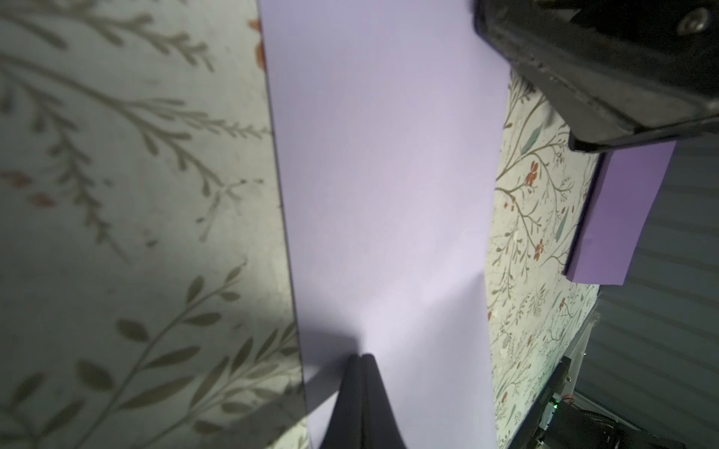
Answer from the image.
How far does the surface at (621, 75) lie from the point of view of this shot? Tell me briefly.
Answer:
I'd say 8.1 cm.
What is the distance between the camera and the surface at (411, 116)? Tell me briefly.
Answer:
It's 8.3 cm away.
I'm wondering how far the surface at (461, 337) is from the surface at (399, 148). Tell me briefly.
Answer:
I get 11.9 cm.
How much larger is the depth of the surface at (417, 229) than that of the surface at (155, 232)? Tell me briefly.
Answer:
By about 4.8 cm.
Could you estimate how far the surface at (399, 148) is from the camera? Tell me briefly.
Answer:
Its depth is about 8.3 cm.
